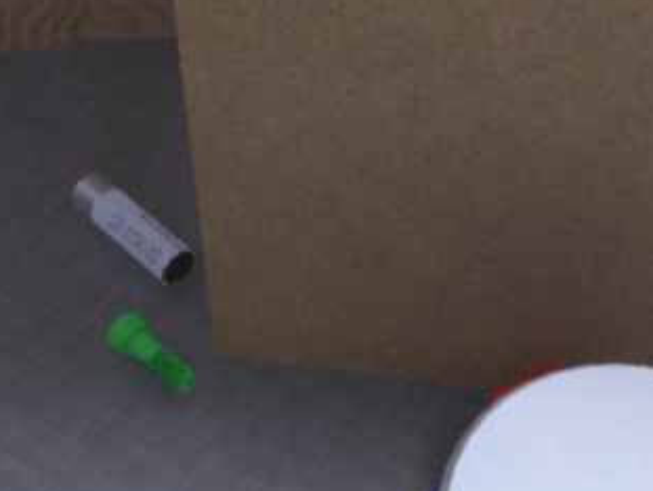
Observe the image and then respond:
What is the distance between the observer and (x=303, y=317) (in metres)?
0.397

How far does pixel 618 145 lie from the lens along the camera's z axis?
12.65 inches

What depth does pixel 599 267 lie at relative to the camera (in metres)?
0.357

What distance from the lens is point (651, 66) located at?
0.985ft

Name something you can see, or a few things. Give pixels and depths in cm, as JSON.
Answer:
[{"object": "bolt", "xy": [150, 351], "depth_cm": 40.9}, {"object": "battery", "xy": [133, 229], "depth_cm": 43.8}]

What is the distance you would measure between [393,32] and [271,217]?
0.079 meters

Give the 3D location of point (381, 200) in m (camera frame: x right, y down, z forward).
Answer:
(0.015, -0.012, 0.352)

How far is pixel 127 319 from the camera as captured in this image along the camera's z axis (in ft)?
1.359

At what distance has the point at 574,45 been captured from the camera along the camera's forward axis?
0.984ft

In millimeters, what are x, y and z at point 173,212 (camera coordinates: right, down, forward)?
(-54, -12, 461)

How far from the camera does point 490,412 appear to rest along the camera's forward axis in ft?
0.883

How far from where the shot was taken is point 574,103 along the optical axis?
0.313 m
